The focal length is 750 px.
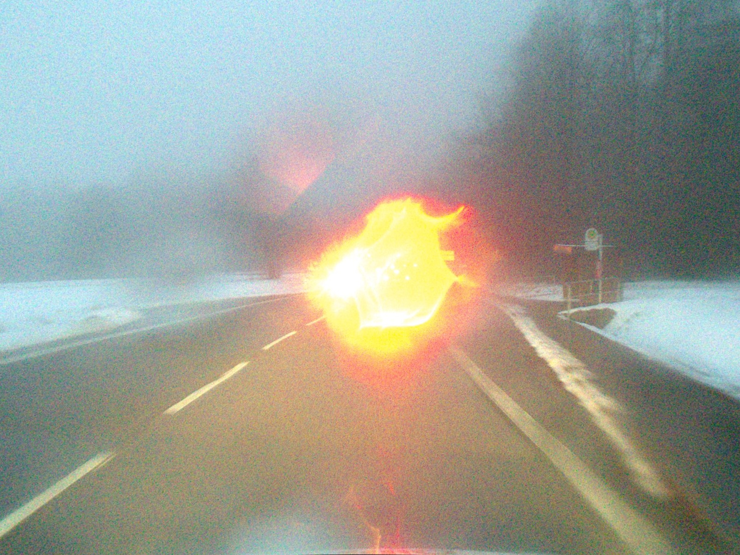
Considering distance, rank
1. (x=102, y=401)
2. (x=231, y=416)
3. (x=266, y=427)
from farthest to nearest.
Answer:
(x=102, y=401) → (x=231, y=416) → (x=266, y=427)

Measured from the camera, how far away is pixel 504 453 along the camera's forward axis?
6.47 meters

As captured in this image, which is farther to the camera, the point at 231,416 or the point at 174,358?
the point at 174,358

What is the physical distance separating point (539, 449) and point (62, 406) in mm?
4898

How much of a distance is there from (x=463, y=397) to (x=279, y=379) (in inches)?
100

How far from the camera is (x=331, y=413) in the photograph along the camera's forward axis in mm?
7943

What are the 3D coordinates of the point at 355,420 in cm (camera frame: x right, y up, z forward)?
(-15, -139, 762)

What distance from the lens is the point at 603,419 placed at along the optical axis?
26.2ft

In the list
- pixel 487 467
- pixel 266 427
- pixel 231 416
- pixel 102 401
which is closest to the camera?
pixel 487 467

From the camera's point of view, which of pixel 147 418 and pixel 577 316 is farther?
pixel 577 316

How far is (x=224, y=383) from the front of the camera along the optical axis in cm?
980

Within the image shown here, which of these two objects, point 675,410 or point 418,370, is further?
point 418,370

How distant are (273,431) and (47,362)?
5.84m

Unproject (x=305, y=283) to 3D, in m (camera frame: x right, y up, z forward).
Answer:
(-4.75, -0.40, 54.50)

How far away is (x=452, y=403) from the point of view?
8.87 metres

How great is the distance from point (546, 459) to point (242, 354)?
24.1 feet

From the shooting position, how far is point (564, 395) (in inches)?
387

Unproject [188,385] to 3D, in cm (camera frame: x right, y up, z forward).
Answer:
(-227, -128, 932)

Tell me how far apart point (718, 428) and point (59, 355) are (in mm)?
9791

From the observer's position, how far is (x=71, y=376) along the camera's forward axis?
9.82 meters

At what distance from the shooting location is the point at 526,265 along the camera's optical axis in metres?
53.3

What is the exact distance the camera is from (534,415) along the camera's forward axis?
830 centimetres

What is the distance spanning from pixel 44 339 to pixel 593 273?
75.4ft
